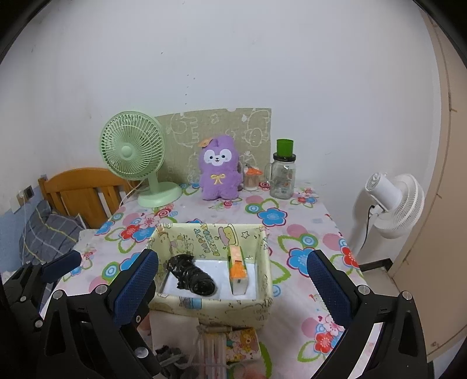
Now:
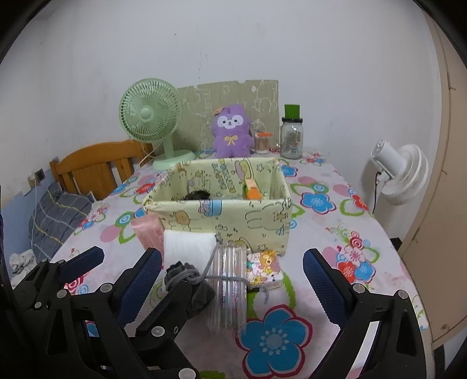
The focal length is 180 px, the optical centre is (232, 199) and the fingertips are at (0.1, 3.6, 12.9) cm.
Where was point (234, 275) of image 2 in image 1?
[216, 362]
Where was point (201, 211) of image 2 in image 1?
[182, 305]
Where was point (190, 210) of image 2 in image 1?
[171, 303]
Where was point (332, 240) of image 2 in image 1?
[314, 310]
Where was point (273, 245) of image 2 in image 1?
[254, 324]
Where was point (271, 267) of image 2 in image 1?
[250, 346]
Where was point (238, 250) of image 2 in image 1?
[219, 340]
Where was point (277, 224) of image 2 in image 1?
[256, 315]
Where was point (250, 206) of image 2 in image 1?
[229, 307]
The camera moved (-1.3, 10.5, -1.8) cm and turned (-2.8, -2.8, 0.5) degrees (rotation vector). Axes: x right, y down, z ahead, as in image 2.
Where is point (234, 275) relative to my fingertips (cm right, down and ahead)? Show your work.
Same point in image 1: (216, 362)
Lens distortion: too large to triangulate
Estimated depth ~ 17.2 cm
Right of the camera ~ 0.2 cm
Down from the camera ~ 7.7 cm
From the fingertips = (right, down, depth) - fingertips = (0.2, 7.7, 17.2) - (0.1, 3.6, 12.9) = (0.1, 4.1, 4.3) cm
Between the fingers? no
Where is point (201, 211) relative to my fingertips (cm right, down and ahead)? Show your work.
Same point in image 1: (182, 305)
Lens distortion: too large to triangulate
Estimated depth ~ 21.1 cm
Right of the camera = (x - centre x) * depth / focal length = (201 - 232) * 21.1 / 180 = -3.6 cm
Down from the camera = (y - centre y) * depth / focal length = (211 - 199) * 21.1 / 180 = 1.4 cm
From the fingertips = (right, down, depth) - fingertips = (-3.6, 1.4, 21.1) - (0.1, 3.6, 12.9) = (-3.7, -2.2, 8.2) cm
Between the fingers? no
